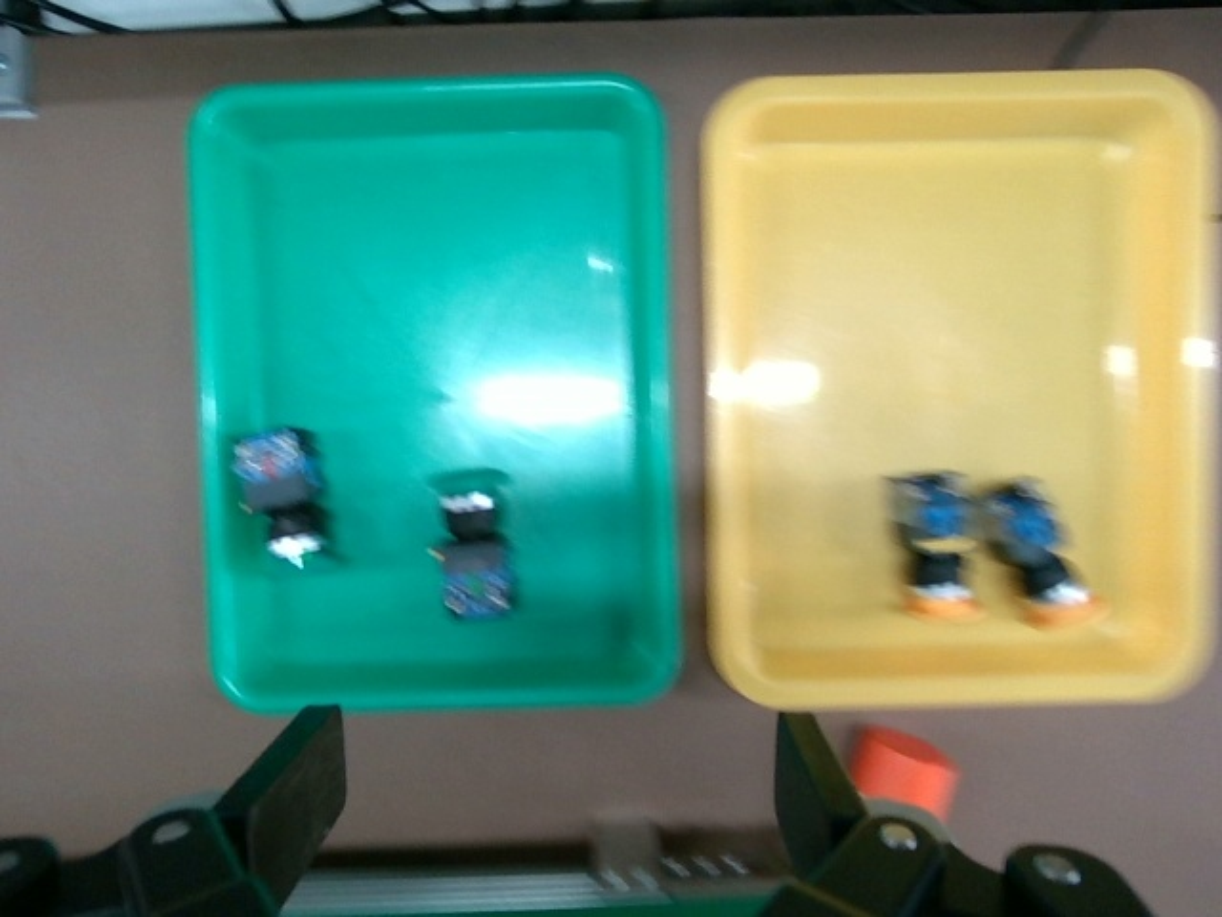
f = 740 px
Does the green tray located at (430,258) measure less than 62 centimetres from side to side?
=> yes
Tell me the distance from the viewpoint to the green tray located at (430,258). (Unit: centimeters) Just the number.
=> 41.3
